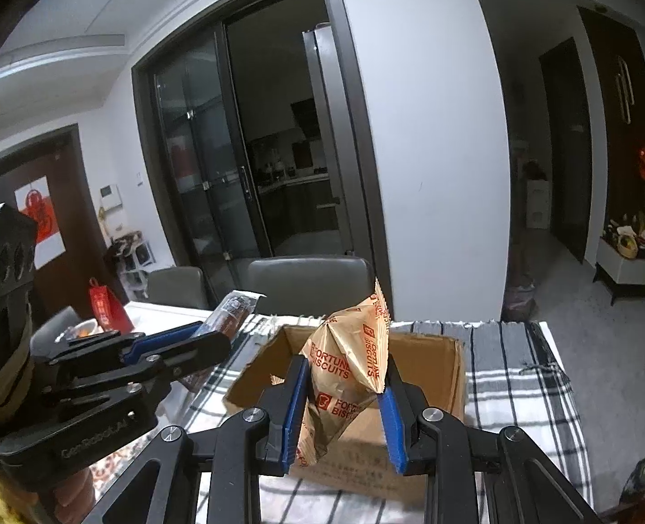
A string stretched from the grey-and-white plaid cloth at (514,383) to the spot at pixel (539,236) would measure 2.96 meters.
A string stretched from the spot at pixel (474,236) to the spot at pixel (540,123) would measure 2.44 meters.
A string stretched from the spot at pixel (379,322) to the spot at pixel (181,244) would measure 2.14 meters.
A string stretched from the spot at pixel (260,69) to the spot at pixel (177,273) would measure 3.41 meters.
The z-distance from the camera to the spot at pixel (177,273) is 0.87 meters.
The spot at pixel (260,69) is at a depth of 3.03 meters.
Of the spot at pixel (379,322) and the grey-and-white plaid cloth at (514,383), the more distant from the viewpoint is the grey-and-white plaid cloth at (514,383).
